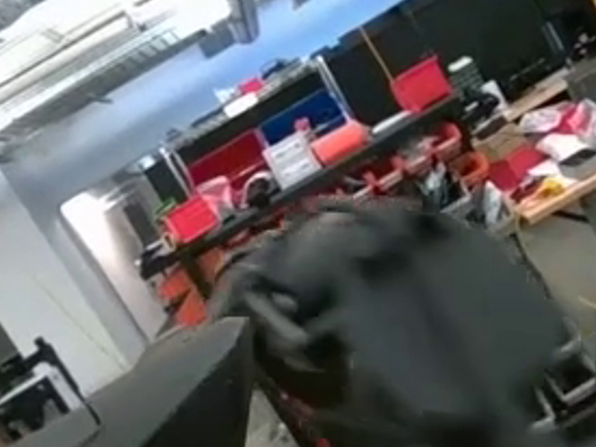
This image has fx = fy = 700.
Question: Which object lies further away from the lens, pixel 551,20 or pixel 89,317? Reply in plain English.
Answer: Ranking pixel 551,20 and pixel 89,317 by depth, the farther comes out as pixel 89,317.

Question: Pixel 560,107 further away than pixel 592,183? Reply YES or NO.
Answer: YES.

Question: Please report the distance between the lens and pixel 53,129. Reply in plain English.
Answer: The distance from the camera to pixel 53,129 is 5.06m.

